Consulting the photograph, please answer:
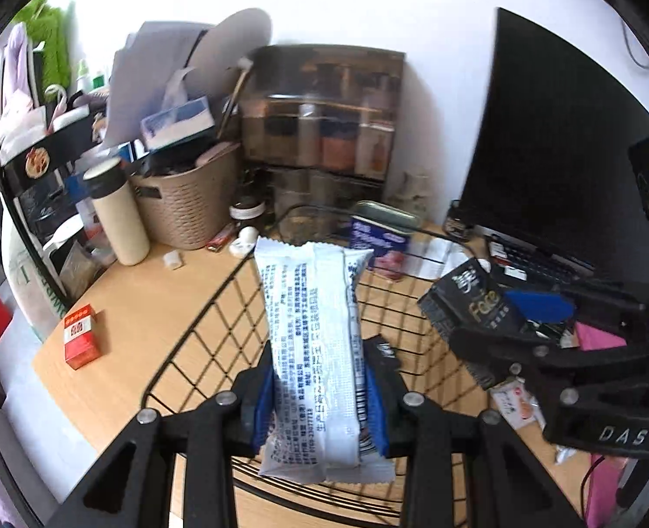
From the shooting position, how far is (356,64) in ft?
1.036

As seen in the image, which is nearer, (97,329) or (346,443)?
(346,443)

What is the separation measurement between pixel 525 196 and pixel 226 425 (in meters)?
0.417

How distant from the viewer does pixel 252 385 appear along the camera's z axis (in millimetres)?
82

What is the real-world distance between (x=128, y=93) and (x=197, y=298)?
300 millimetres

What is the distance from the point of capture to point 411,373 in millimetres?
273

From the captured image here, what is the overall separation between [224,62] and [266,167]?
19.8 centimetres

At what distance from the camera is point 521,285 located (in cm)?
37.7

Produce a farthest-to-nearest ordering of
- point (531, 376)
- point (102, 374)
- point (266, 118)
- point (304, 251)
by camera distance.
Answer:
point (266, 118), point (102, 374), point (304, 251), point (531, 376)

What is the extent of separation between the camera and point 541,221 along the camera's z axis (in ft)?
0.991

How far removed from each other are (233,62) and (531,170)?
1.553ft

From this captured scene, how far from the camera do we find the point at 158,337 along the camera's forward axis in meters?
0.282

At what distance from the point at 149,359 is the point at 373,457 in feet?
0.946

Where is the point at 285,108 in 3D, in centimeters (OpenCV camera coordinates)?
(-5.4, -22.8, 34.0)

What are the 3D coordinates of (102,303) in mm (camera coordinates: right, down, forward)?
(-347, 56, 308)

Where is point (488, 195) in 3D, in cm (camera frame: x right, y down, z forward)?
(23.2, -9.9, 31.7)

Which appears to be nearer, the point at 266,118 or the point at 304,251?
the point at 304,251

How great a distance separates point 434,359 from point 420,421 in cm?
25.5

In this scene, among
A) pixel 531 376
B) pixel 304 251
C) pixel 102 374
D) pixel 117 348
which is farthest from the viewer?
pixel 117 348

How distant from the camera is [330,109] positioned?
1.075 feet

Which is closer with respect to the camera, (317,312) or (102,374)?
(317,312)

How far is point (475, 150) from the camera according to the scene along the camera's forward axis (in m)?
0.289

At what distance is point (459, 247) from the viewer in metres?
0.449
